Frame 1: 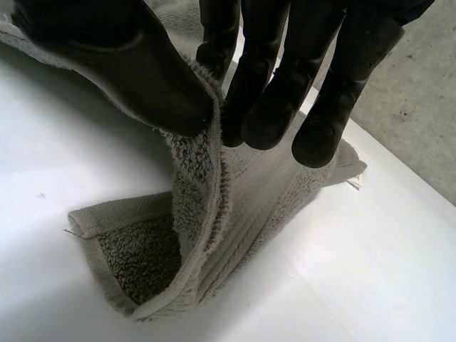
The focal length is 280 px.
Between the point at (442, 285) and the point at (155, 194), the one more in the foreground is the point at (155, 194).
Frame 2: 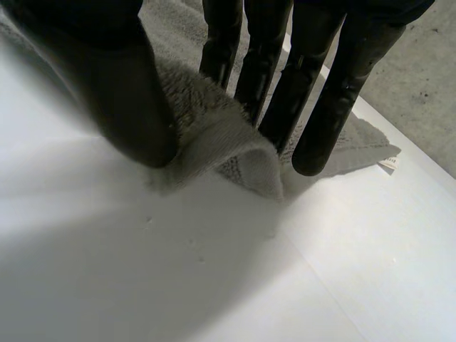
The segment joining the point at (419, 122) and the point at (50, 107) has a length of 63.4 cm.
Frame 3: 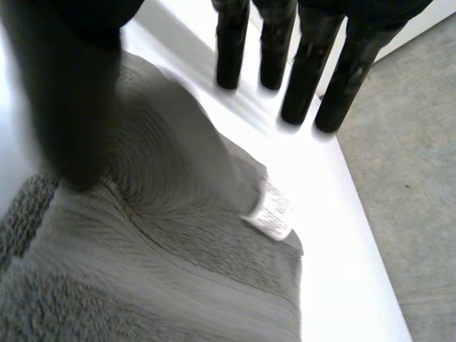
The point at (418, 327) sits 49.1 cm from the camera.
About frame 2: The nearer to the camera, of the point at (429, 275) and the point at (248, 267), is the point at (248, 267).
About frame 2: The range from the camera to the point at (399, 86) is 56.8 cm.
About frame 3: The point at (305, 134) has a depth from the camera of 57.3 cm.
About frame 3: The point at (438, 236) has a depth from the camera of 52.2 cm.
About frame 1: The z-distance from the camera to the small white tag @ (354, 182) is 36.1 cm.
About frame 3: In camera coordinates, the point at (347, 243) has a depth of 47.2 cm.
